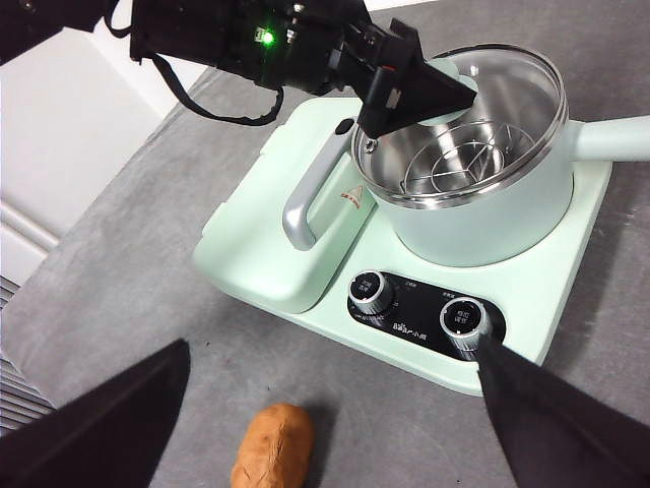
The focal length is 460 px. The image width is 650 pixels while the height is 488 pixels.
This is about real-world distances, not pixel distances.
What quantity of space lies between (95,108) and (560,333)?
5.002 ft

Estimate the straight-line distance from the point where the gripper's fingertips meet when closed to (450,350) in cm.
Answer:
23.2

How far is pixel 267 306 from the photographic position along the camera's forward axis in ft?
1.441

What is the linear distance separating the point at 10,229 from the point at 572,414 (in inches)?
64.18

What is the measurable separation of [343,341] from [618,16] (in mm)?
494

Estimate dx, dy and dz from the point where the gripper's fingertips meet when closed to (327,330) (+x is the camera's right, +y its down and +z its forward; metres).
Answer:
(-0.006, 0.047, 0.273)

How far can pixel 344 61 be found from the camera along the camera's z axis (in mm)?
294

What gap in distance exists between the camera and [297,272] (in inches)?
15.93

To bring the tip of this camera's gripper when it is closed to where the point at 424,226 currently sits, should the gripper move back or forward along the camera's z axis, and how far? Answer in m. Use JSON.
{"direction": "forward", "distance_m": 0.217}

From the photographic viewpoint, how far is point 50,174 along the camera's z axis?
1412mm

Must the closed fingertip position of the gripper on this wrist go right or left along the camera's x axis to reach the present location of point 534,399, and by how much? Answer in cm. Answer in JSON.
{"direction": "right", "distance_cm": 3.9}

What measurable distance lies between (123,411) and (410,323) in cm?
29.1

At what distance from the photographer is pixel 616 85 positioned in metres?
0.475

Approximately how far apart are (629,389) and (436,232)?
0.564ft

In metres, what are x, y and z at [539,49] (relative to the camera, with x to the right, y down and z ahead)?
(0.251, -0.235, 0.559)

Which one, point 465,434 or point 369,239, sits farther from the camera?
point 369,239

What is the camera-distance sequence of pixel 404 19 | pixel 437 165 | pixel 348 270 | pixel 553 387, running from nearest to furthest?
pixel 553 387, pixel 437 165, pixel 348 270, pixel 404 19

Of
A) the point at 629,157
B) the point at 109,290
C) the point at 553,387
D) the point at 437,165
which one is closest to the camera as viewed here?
the point at 553,387

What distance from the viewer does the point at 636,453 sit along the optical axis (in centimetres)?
7.0

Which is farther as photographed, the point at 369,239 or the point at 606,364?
the point at 369,239

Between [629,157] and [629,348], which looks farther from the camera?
[629,348]

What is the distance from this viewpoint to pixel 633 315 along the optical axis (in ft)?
1.137

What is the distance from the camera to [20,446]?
73 millimetres

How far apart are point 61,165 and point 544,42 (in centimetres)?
140.2

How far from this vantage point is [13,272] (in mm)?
1403

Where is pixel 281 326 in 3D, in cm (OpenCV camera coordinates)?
(-5.5, 9.1, 49.2)

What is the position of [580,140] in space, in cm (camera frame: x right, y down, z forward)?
(17.0, -7.0, 31.6)
